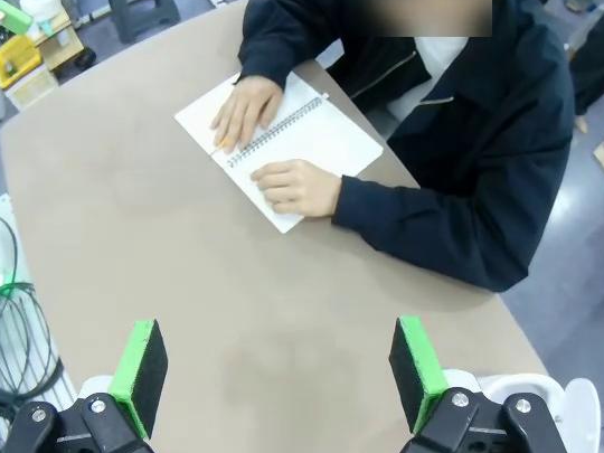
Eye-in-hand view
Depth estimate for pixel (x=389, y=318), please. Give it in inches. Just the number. 20.9
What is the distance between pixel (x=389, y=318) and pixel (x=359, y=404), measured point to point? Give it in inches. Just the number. 4.8
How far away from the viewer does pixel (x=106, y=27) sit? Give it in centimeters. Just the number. 185.1
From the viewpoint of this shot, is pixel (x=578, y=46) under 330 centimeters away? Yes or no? yes
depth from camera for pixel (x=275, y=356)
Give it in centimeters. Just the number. 50.9
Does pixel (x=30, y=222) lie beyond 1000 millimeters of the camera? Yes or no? no
